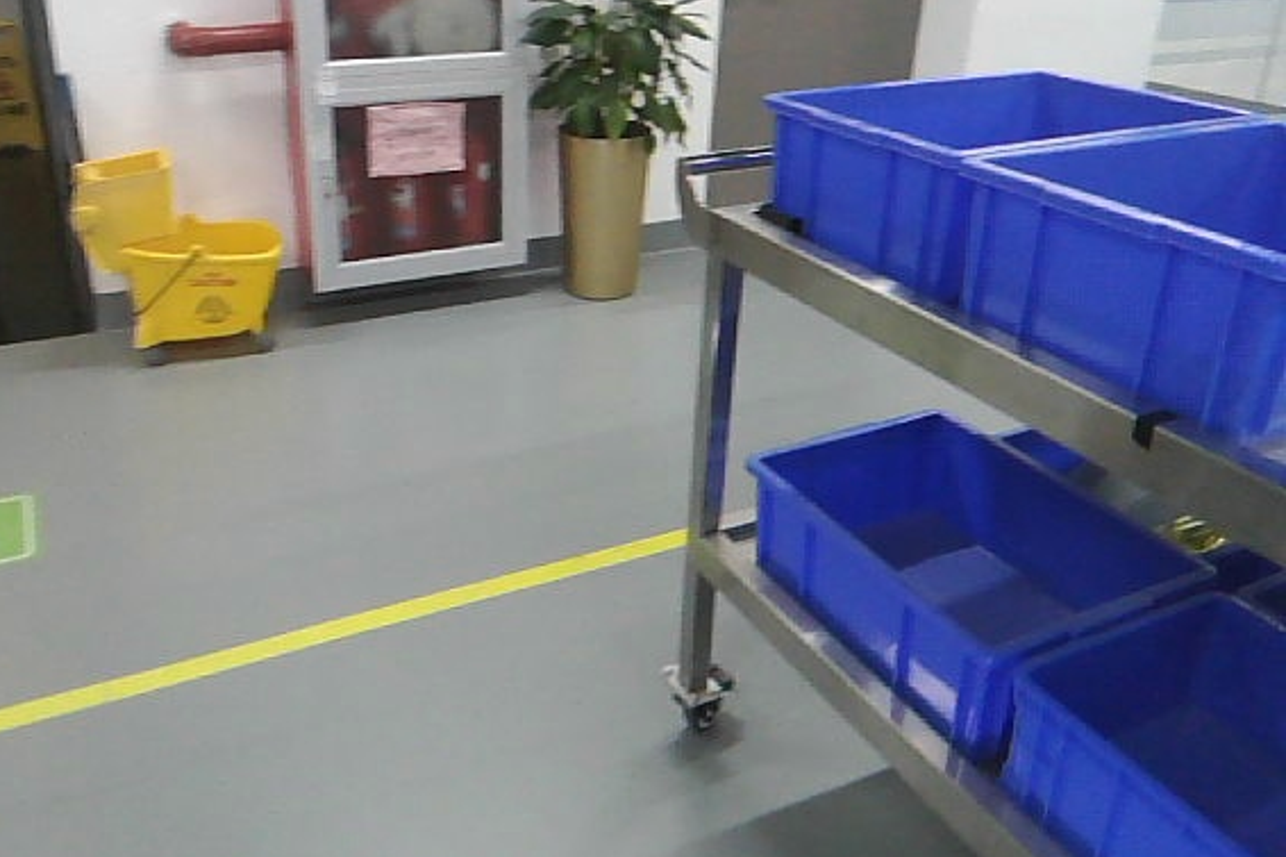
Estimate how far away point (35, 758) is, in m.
1.821
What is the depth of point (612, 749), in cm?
182.3
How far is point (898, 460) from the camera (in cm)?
168.5
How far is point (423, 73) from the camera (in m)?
3.178
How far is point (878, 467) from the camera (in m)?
1.678
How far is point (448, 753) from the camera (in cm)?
179.9
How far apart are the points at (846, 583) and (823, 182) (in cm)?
50.3
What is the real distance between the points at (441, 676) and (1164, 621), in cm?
116.3
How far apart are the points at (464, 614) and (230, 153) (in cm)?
181.2
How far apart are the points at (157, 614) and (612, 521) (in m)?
0.960
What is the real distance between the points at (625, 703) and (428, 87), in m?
1.962
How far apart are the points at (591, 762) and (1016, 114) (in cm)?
118.6
